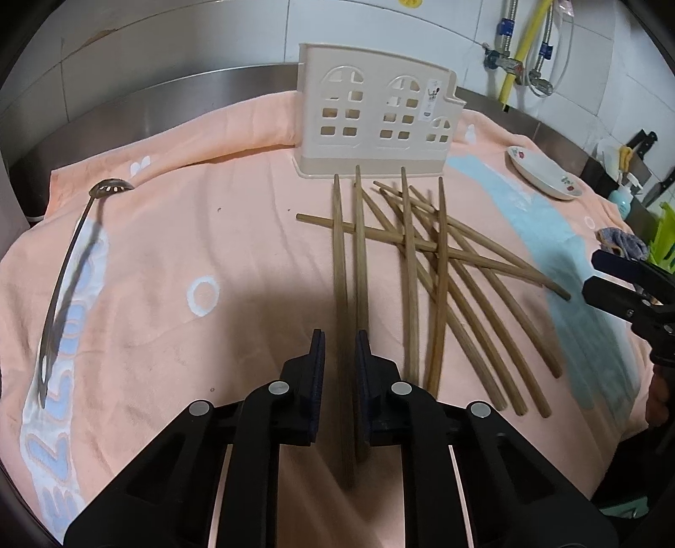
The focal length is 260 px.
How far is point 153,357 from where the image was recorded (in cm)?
11.7

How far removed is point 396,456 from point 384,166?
0.886 ft

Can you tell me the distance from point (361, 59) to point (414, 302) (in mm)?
209

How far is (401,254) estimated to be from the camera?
0.647 ft

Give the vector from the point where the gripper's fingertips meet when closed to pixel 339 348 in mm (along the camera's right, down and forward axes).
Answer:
(0, 7, 10)

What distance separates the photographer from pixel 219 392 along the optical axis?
0.372ft

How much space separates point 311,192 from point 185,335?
0.171m

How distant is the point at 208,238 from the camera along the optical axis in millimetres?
183

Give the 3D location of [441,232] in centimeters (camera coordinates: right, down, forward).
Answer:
(8.8, -3.5, 21.1)

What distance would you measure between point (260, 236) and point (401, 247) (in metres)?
0.111

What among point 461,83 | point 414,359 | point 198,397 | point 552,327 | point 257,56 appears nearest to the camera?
point 198,397

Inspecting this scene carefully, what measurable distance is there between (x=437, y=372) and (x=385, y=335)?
3.8 centimetres

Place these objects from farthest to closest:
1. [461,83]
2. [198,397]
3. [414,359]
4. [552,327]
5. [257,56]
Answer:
1. [461,83]
2. [257,56]
3. [552,327]
4. [414,359]
5. [198,397]

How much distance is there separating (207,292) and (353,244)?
0.365ft

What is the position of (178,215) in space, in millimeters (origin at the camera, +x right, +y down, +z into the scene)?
(-145, -51, 197)

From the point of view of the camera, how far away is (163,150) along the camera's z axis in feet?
0.790

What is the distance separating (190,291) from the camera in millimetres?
151

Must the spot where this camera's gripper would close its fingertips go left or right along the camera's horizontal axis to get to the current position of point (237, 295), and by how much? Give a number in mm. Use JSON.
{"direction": "left", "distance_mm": 64}

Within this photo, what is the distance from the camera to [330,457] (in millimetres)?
101

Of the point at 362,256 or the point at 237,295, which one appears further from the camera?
the point at 362,256

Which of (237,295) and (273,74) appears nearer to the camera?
(237,295)

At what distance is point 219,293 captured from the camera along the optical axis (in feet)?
0.503

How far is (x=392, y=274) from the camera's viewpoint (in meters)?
0.182

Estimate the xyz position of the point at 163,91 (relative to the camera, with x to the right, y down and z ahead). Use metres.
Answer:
(-0.212, -0.218, 0.199)

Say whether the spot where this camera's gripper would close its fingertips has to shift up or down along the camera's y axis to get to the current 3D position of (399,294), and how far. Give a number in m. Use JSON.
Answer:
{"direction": "up", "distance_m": 0.020}

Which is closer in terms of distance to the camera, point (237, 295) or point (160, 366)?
point (160, 366)

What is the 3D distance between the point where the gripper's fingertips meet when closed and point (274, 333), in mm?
38
